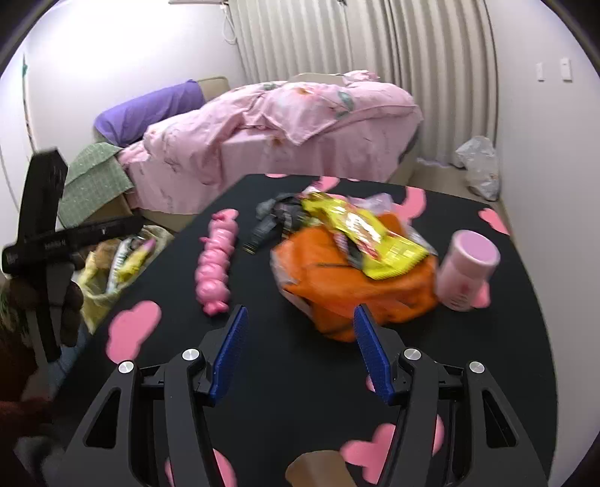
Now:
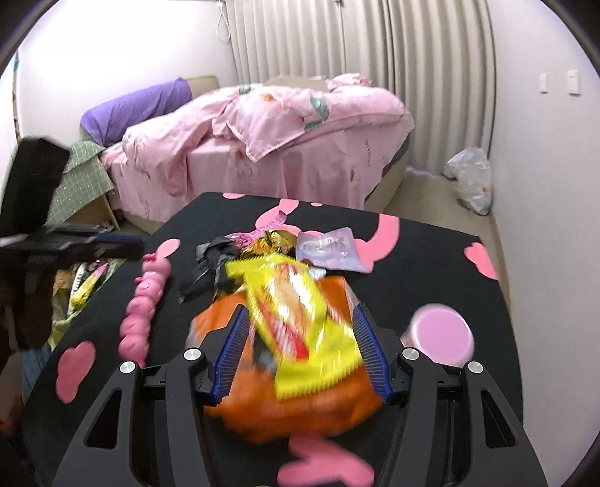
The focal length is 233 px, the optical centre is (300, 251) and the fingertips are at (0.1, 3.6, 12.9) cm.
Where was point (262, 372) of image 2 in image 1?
[352, 266]
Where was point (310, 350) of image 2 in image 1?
[382, 255]
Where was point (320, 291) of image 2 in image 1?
[381, 222]
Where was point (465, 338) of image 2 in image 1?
[494, 252]
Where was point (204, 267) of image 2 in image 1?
[269, 221]
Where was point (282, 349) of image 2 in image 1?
[364, 252]
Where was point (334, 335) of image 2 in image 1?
[398, 246]
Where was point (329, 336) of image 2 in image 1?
[394, 246]
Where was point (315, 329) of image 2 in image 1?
[382, 243]
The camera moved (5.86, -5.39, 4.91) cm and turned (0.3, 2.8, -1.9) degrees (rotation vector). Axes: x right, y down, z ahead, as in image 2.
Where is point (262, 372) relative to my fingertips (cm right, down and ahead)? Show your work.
Same point in image 1: (352, 266)
Lens distortion: too large to triangulate
Depth: about 12.6 cm
Right of the camera: about -2.3 cm
Down from the camera: about 7.3 cm
From the fingertips = (right, down, depth) - fingertips = (-2.3, 7.3, 12.6) - (0.1, 3.6, 12.9) = (-2.4, 3.7, -0.3) cm
Between the fingers? no
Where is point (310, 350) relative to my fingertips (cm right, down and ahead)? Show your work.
Same point in image 1: (382, 255)
Lens distortion: too large to triangulate
Depth: about 13.5 cm
Right of the camera: about 0.6 cm
Down from the camera: about 6.1 cm
From the fingertips = (right, down, depth) - fingertips = (0.6, 6.1, 13.5) - (0.1, 3.6, 12.9) = (0.5, 2.5, 0.6) cm
Between the fingers? no
